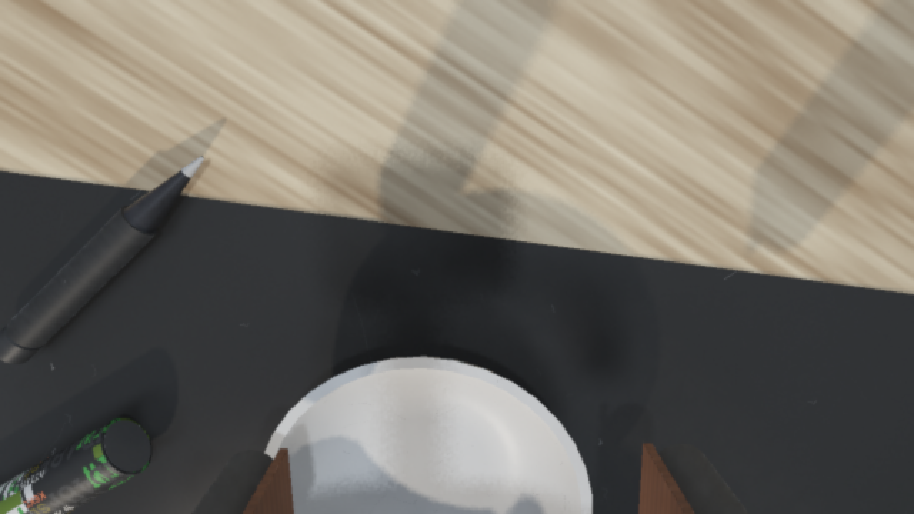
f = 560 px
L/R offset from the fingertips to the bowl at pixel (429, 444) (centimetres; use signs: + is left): 1
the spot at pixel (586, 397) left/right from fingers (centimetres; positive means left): -4
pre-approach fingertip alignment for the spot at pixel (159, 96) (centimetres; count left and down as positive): 9, -9
